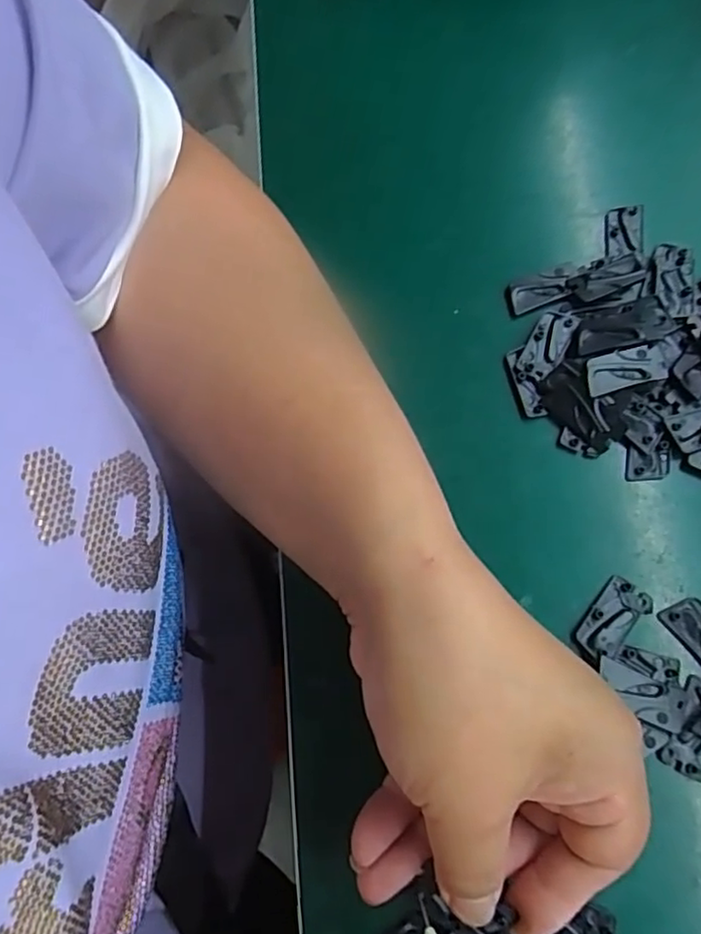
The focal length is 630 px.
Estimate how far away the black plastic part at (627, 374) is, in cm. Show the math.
Endpoints: (587, 379), (664, 359)
Physical size: about 3.4 cm
Apparent size = sqrt((664 - 587)^2 + (379 - 359)^2) = 80 px
Distance from the camera = focal length * physical size / apparent size = 630 * 3.4 / 80 = 26.8 cm
